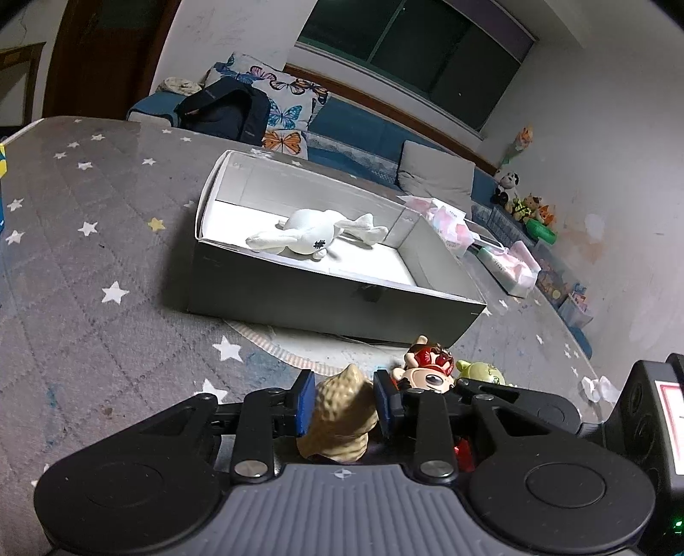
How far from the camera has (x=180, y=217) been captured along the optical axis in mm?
307

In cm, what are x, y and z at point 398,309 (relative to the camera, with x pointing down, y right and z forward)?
(0.7, 4.7, 27.1)

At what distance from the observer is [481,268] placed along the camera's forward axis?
1.946 ft

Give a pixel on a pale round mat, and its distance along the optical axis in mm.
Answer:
[308,351], 259 mm

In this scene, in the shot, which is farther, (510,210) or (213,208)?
(510,210)

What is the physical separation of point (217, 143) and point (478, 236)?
1.832 feet

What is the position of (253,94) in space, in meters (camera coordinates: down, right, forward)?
(-0.826, -0.362, 1.035)

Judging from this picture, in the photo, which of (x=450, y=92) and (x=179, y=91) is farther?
(x=450, y=92)

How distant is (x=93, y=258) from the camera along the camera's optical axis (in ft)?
0.703

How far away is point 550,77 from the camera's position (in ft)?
6.250

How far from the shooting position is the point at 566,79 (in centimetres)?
175.7

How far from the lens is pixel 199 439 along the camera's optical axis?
0.067 metres

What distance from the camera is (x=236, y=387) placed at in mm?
205

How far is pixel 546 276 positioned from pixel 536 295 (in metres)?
1.410

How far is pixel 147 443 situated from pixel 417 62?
3.071 meters

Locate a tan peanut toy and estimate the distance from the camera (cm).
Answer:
(342, 411), 14.7 cm

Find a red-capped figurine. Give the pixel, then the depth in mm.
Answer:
(428, 370), 233 mm

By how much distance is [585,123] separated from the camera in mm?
1683

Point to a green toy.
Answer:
[483,372]

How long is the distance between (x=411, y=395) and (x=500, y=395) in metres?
0.099

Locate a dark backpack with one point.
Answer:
[227, 111]

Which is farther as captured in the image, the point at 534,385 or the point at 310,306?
the point at 534,385

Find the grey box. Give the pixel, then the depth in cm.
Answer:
(325, 291), 23.7 cm
